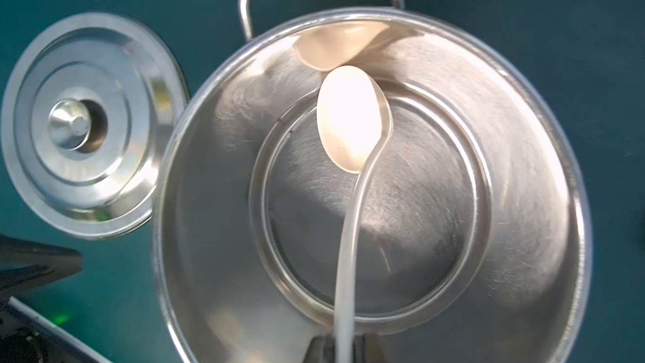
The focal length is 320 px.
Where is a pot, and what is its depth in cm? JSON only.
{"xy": [476, 237], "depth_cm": 33.7}
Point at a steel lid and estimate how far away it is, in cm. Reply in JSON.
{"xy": [94, 92], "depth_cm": 38.2}
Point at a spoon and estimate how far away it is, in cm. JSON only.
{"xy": [353, 107], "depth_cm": 26.5}
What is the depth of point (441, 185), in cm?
34.4
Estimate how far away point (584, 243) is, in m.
0.17
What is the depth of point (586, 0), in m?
0.33
